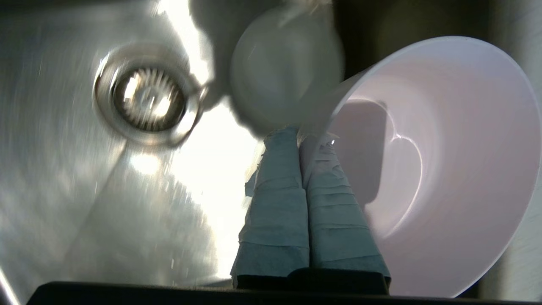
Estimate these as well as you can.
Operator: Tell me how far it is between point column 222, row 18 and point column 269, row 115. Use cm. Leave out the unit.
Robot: 12.6
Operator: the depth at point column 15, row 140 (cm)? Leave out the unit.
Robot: 31.0
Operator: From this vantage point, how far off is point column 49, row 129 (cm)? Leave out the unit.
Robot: 31.4
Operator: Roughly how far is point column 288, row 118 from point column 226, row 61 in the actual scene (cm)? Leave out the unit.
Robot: 10.2
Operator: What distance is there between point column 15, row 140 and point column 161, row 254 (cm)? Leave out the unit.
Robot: 21.6
